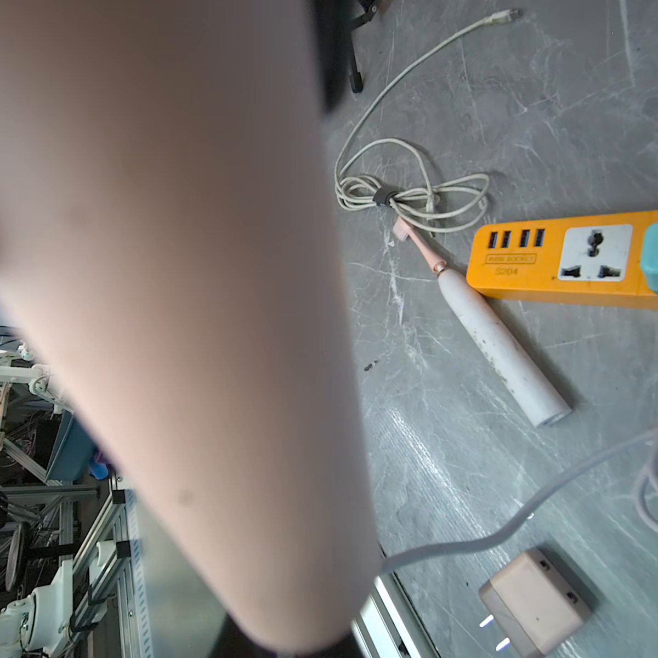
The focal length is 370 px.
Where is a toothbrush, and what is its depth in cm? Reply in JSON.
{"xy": [537, 398], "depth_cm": 25.2}
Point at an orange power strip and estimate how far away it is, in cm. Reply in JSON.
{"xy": [515, 268], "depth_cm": 27.3}
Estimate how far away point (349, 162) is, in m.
0.47
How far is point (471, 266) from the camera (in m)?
0.30
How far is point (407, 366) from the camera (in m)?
0.36
